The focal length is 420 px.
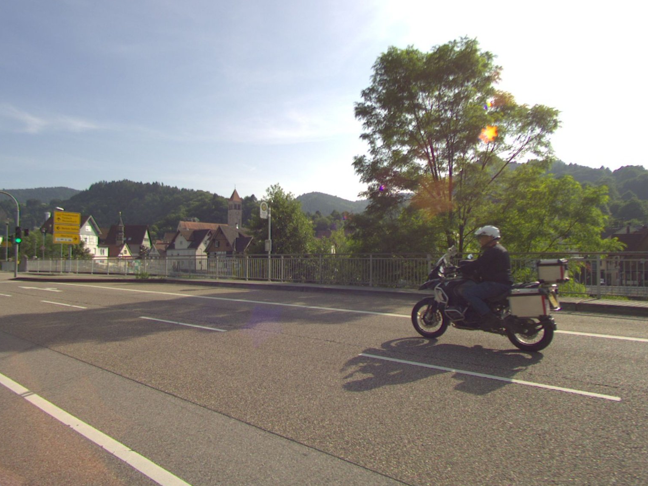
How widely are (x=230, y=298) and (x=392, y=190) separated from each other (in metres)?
8.47

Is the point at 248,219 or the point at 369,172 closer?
the point at 369,172

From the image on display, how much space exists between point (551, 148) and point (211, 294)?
1445cm

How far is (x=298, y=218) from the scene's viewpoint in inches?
1007

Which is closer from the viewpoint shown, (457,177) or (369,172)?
(369,172)

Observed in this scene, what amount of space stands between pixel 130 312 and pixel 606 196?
50.3 feet

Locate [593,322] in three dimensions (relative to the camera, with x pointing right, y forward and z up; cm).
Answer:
(342, 561, -98)

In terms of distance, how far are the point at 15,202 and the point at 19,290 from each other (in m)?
14.7

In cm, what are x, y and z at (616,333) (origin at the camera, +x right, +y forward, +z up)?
(352, 535, -107)

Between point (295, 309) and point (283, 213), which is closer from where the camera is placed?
point (295, 309)

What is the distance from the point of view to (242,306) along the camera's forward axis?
36.8ft

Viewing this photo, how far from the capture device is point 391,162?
62.3ft

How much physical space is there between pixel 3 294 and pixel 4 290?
2087 millimetres

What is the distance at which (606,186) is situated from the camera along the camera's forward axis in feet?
49.8

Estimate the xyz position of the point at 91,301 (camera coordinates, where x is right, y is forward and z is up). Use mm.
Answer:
(-7405, 13056, -1809)

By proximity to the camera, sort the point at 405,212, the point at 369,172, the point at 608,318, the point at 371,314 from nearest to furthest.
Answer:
the point at 608,318, the point at 371,314, the point at 369,172, the point at 405,212

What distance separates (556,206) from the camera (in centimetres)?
1481

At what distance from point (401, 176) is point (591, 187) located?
6.59 m

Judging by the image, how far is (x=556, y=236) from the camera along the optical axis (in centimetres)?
1480

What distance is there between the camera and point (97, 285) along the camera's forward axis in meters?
19.7

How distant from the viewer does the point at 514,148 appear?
19.3 m

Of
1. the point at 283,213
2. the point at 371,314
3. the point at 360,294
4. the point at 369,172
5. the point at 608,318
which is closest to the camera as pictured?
the point at 608,318

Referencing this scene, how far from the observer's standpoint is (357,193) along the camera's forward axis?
1868 centimetres
